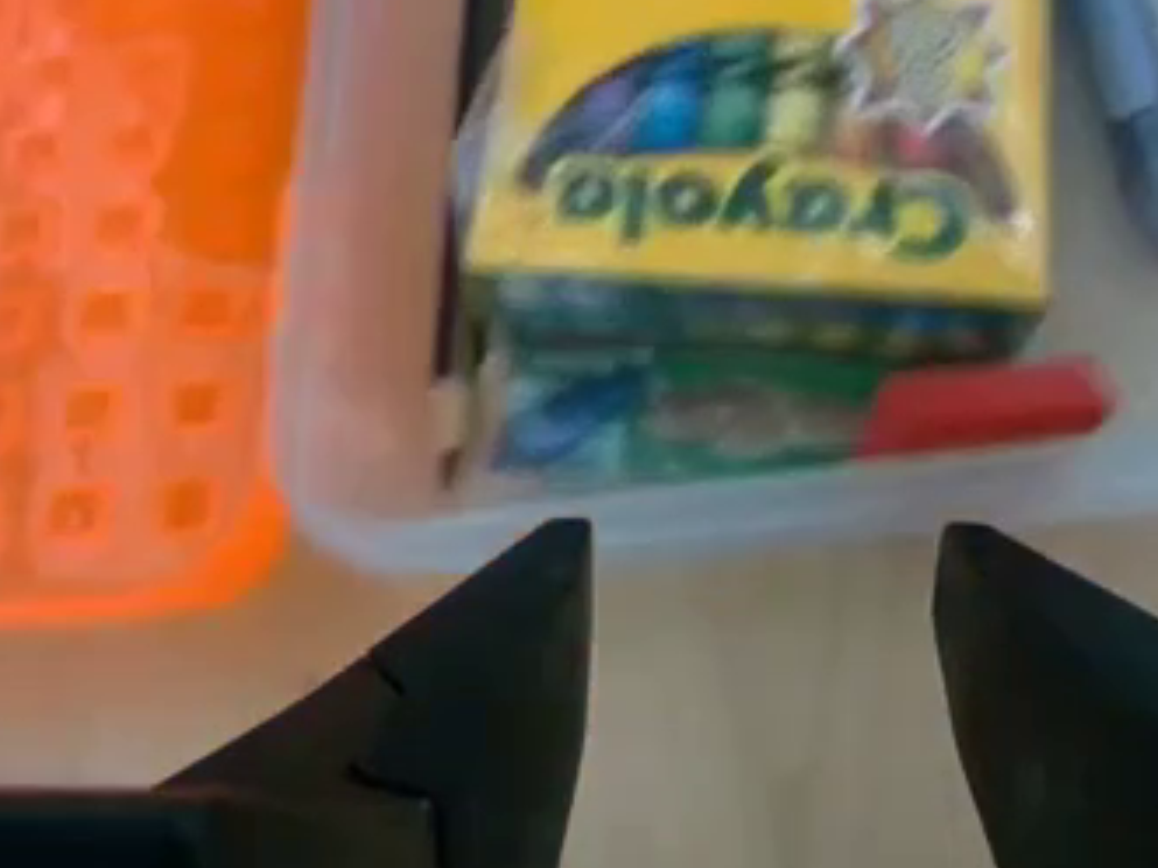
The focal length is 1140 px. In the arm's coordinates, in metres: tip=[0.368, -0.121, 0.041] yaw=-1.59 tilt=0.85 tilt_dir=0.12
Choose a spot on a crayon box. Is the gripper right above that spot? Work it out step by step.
Crayon box: pixel (767, 64)
Spot straight below the gripper: (797, 691)
Gap right in the picture: about 0.003 m
Gap up in the picture: about 0.070 m
Picture right, in the arm's axes = (cos(yaw), sin(yaw)) = (cos(-1.59), sin(-1.59)) = (-0.019, -1.000)
Picture up, in the arm's axes = (-sin(yaw), cos(yaw)) = (1.000, -0.019)
Move = gap right * picture right + gap up * picture up = 0.003 * (-0.019, -1.000) + 0.070 * (1.000, -0.019) = (0.070, -0.004) m
Goal = tip + move = (0.368, -0.121) + (0.070, -0.004) = (0.438, -0.125) m
Length of the move = sqrt(0.070^2 + (-0.004)^2) = 0.070 m
Lined up (within 0.02 m)? 0.070 >= 0.02, so no
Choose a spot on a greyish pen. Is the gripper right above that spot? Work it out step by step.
Greyish pen: pixel (1117, 8)
Spot straight below the gripper: (797, 691)
Gap right in the picture: about 0.054 m
Gap up in the picture: about 0.095 m
Picture right, in the arm's axes = (cos(yaw), sin(yaw)) = (cos(-1.59), sin(-1.59)) = (-0.019, -1.000)
Picture up, in the arm's axes = (-sin(yaw), cos(yaw)) = (1.000, -0.019)
Move = gap right * picture right + gap up * picture up = 0.054 * (-0.019, -1.000) + 0.095 * (1.000, -0.019) = (0.094, -0.056) m
Goal = tip + move = (0.368, -0.121) + (0.094, -0.056) = (0.462, -0.177) m
Length of the move = sqrt(0.094^2 + (-0.056)^2) = 0.109 m
Lined up (within 0.02 m)? 0.109 >= 0.02, so no
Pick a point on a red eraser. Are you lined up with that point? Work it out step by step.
Red eraser: pixel (988, 407)
Spot straight below the gripper: (797, 691)
Gap right in the picture: about 0.026 m
Gap up in the picture: about 0.032 m
Picture right, in the arm's axes = (cos(yaw), sin(yaw)) = (cos(-1.59), sin(-1.59)) = (-0.019, -1.000)
Picture up, in the arm's axes = (-sin(yaw), cos(yaw)) = (1.000, -0.019)
Move = gap right * picture right + gap up * picture up = 0.026 * (-0.019, -1.000) + 0.032 * (1.000, -0.019) = (0.032, -0.027) m
Goal = tip + move = (0.368, -0.121) + (0.032, -0.027) = (0.400, -0.148) m
Length of the move = sqrt(0.032^2 + (-0.027)^2) = 0.042 m
Lined up (within 0.02 m)? 0.042 >= 0.02, so no
